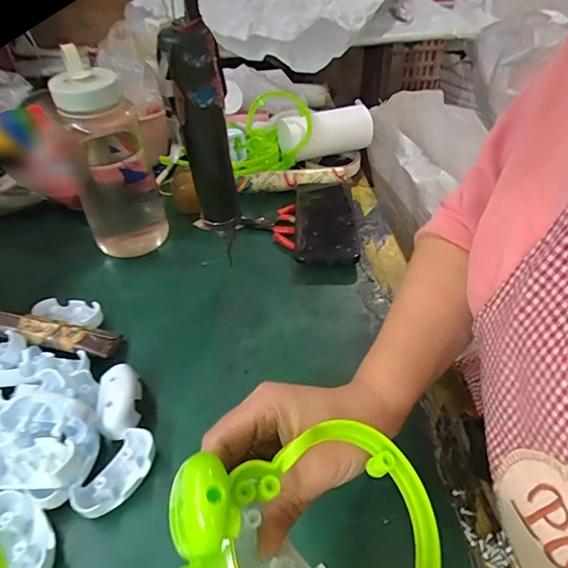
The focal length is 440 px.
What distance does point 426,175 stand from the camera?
0.664 meters

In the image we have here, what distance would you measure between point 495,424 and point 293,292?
0.271m

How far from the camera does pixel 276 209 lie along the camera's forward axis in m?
0.604

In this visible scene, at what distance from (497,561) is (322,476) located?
0.164m

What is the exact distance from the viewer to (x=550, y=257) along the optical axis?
8.69 inches

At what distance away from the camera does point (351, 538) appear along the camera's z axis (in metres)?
0.319

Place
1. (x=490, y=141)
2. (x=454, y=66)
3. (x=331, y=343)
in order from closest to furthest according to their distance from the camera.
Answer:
(x=490, y=141) → (x=331, y=343) → (x=454, y=66)

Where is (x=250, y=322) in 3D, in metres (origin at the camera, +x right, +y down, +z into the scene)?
(-0.035, 0.040, 0.466)

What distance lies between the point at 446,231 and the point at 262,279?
0.732 feet

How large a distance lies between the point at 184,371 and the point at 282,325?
0.356ft

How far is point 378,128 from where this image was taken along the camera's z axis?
743 millimetres

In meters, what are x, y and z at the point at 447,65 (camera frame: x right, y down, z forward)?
(0.416, -0.555, 1.129)

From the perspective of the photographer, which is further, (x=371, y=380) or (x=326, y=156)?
(x=326, y=156)

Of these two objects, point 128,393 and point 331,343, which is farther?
point 331,343

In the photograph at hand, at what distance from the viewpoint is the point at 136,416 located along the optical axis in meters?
0.363

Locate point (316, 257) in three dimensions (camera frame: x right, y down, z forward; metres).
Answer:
(0.039, -0.031, 0.519)

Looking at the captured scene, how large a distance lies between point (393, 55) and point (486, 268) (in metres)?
1.343

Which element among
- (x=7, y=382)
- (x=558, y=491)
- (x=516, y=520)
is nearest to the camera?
(x=558, y=491)

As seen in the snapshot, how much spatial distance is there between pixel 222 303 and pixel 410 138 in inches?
17.74

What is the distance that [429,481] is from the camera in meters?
0.344

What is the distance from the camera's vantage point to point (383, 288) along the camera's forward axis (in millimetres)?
496

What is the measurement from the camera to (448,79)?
114.3 centimetres

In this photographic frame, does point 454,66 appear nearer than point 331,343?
No
